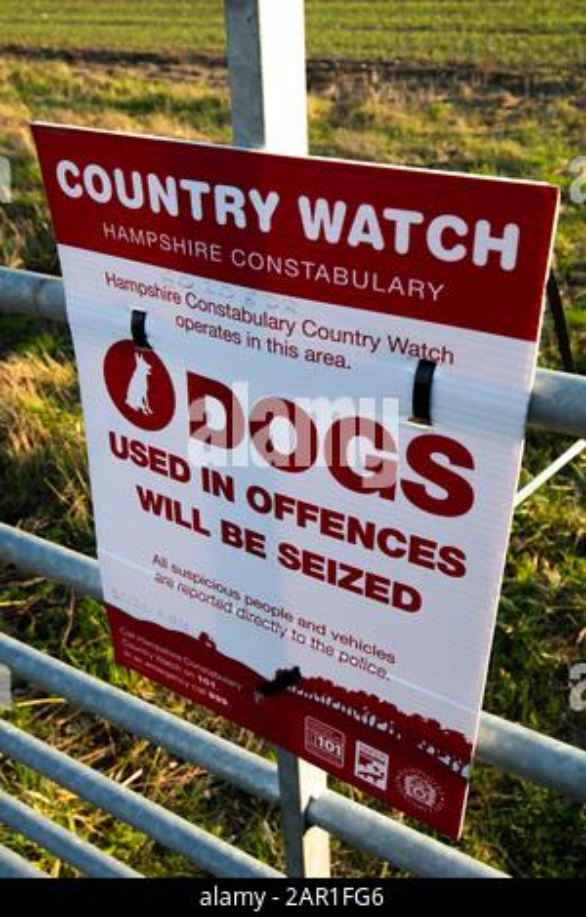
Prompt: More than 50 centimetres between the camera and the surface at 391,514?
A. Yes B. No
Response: A.

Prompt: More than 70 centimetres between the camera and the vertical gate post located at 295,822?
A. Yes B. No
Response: A.

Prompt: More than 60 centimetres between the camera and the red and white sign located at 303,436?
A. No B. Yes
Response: B.

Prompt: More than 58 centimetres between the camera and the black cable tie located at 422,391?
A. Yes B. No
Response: A.

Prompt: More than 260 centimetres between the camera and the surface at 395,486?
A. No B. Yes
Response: A.

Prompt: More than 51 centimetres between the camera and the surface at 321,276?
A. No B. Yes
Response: B.

